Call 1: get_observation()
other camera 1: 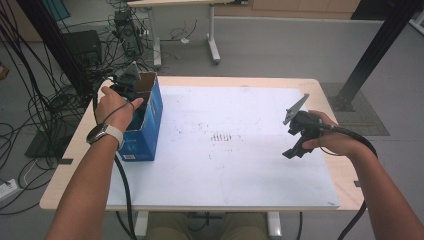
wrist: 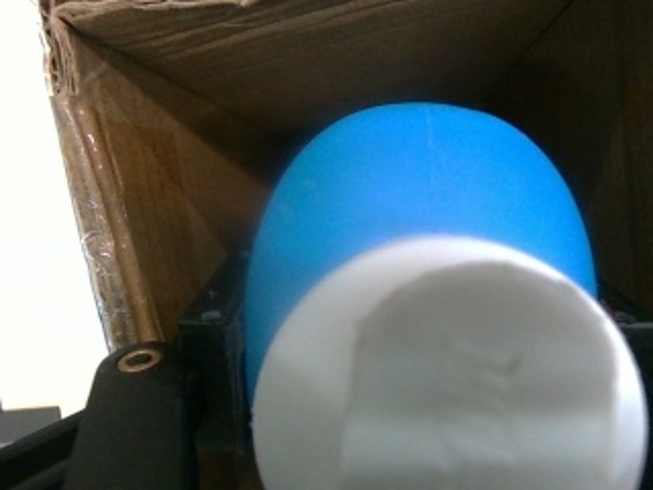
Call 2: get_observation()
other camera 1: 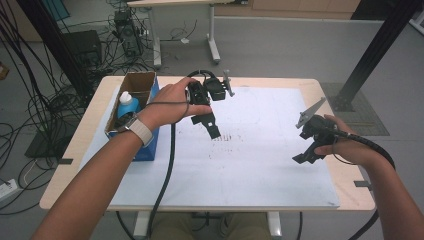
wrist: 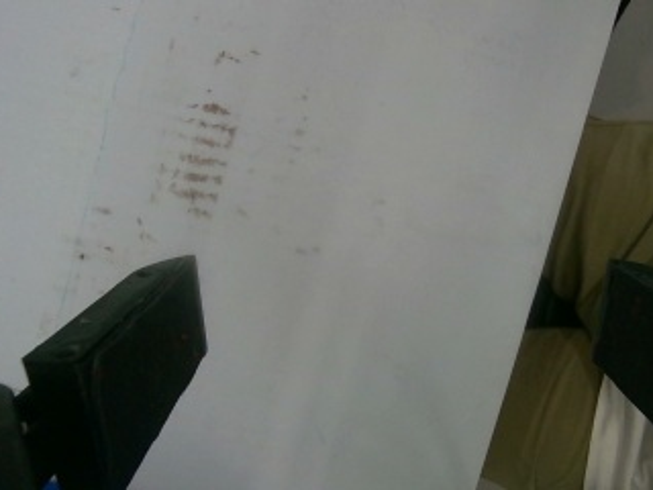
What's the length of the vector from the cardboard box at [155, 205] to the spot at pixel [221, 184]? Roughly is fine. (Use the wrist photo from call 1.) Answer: 31 mm.
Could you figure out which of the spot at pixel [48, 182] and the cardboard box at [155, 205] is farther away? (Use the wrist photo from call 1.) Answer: The spot at pixel [48, 182].
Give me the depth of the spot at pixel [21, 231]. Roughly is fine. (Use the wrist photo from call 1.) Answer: 280 mm.
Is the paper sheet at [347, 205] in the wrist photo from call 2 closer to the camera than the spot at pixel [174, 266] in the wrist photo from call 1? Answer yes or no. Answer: No.
